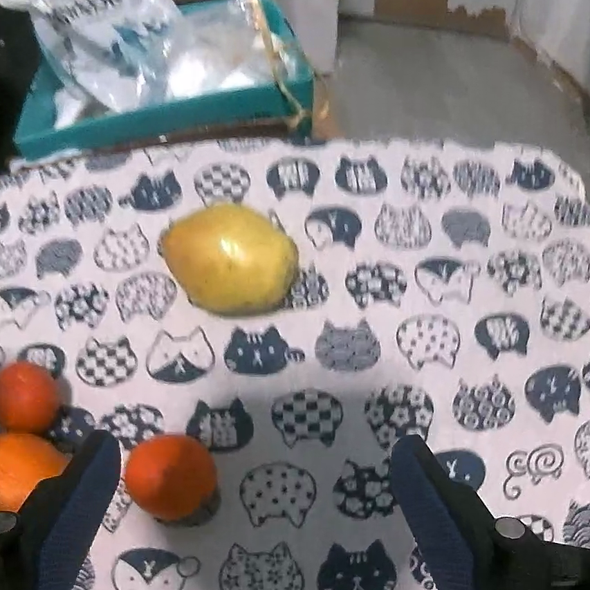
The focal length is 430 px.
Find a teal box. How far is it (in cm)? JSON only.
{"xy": [37, 139], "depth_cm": 40.4}
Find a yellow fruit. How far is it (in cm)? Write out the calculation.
Position in the image: (233, 261)
Edges: (198, 210), (270, 310)
Size in the image = √((270 − 198)² + (310 − 210)²) = 123 px
Actual size ≈ 7.1 cm
Depth = focal length × actual size / size in the image = 430 × 7.1 / 123 = 24.8 cm
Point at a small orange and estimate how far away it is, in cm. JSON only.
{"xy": [10, 463], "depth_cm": 18.1}
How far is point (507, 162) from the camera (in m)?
0.288
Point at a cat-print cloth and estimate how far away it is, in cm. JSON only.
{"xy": [460, 304], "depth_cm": 25.6}
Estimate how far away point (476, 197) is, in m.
0.284
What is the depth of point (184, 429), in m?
0.240
